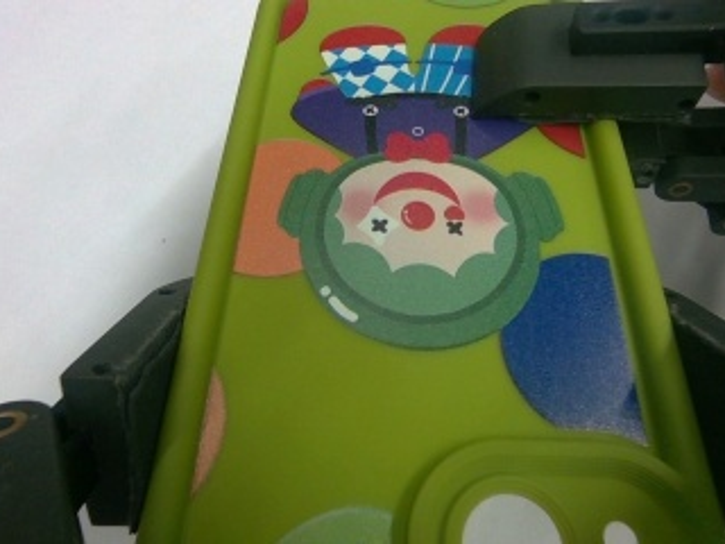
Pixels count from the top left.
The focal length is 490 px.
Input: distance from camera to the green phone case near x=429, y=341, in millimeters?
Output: 70 millimeters
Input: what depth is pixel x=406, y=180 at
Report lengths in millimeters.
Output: 82 millimeters
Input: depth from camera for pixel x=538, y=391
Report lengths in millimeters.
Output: 67 millimeters
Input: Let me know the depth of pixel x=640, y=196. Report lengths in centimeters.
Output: 18.3 centimeters
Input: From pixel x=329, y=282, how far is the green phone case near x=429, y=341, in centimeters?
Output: 1.7 centimeters
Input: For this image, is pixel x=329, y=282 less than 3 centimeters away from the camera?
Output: no
